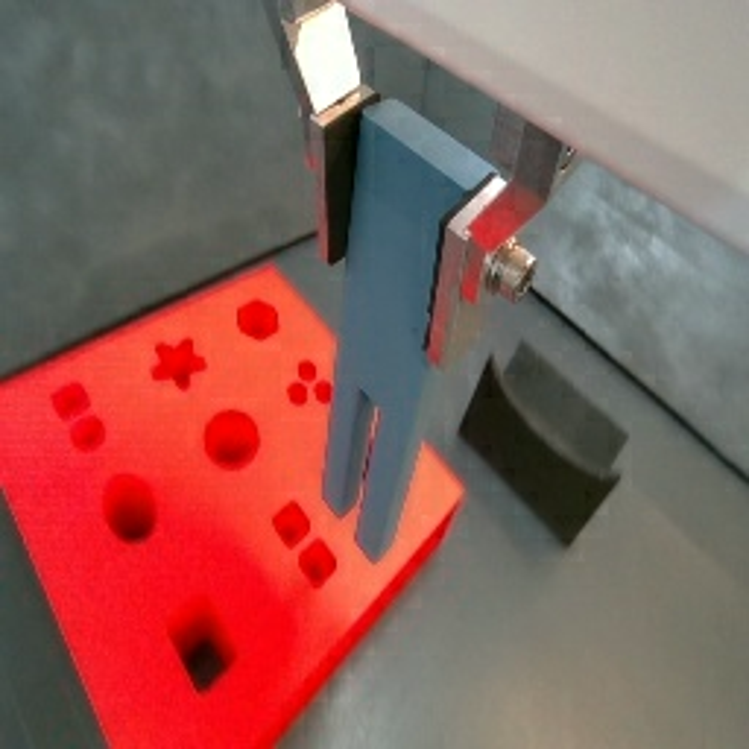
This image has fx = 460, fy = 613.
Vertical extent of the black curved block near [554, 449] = 6 cm.
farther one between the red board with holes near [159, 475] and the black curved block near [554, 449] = The black curved block.
